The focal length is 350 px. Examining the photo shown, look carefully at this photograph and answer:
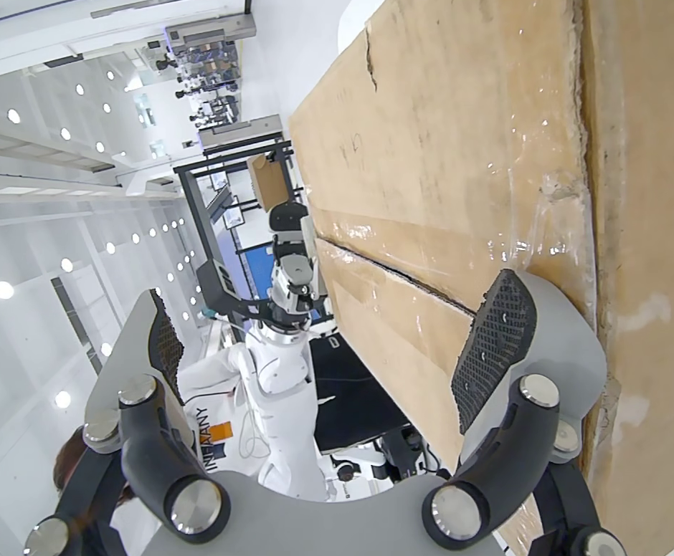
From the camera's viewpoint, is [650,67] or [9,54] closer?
[650,67]

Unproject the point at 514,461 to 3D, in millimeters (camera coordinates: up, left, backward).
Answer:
(-34, -32, -60)

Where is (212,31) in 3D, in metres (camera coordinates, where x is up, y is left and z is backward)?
(2.941, 1.518, -3.942)

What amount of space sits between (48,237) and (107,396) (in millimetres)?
6438

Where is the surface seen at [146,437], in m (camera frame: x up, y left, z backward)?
(-0.033, 0.040, -0.071)

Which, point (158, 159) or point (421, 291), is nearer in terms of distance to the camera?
point (421, 291)

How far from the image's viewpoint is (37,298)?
455.7 cm

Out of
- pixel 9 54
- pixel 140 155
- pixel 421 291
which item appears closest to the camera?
pixel 421 291

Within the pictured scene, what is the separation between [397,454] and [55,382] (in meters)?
4.896

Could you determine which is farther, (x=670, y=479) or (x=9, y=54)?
(x=9, y=54)

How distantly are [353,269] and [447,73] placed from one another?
0.180 meters

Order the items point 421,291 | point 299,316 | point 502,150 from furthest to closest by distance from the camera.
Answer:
point 299,316 → point 421,291 → point 502,150

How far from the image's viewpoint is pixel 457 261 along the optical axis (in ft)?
0.429

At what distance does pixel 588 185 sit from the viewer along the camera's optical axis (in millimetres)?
73

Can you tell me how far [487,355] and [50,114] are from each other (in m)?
6.560

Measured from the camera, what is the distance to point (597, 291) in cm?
7.7

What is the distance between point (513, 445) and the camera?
62 millimetres

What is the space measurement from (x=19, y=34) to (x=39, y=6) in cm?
34.0

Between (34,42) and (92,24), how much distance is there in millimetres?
554

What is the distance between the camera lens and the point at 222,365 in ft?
3.409

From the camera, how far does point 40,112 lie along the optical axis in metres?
4.462

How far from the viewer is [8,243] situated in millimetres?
4270

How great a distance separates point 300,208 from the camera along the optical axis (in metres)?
0.439
